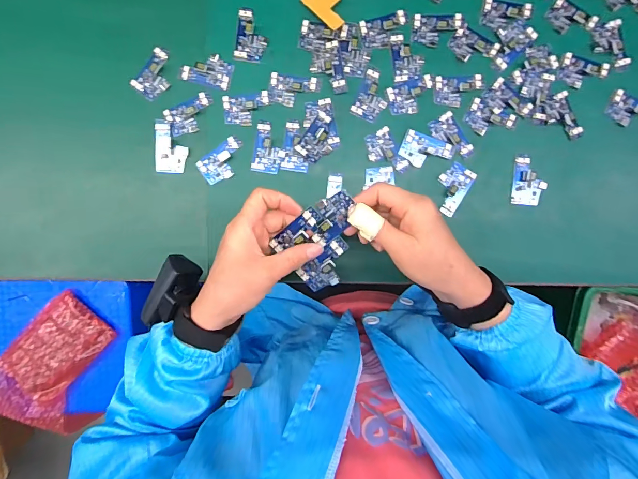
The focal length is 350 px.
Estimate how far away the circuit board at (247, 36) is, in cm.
40.1
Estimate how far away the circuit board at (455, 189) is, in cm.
41.4
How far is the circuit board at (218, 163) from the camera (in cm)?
40.4
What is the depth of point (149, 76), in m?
0.401
